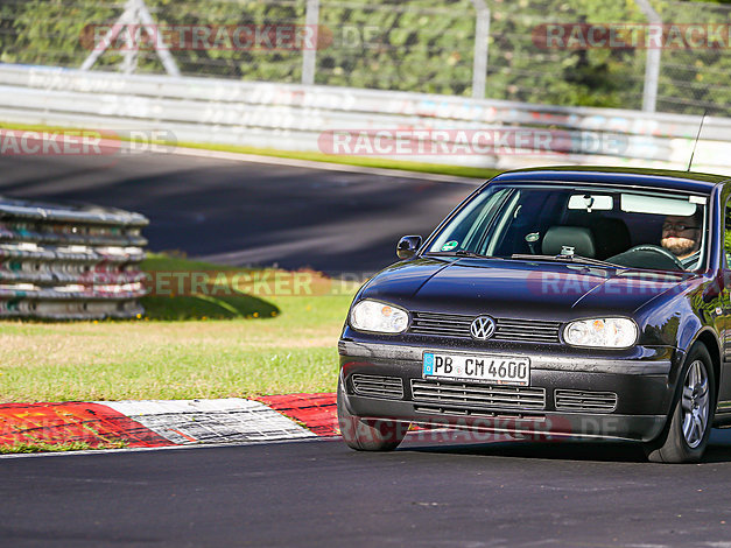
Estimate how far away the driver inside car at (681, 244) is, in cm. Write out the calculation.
Edges: (686, 216), (686, 268)
True size ≈ 30.3 cm
Apparent size = 268 − 216 = 52 px
Focal length ≈ 3450 px
Distance = focal length × true size ÷ apparent size = 3450 × 30.3 ÷ 52 = 2010.3 cm
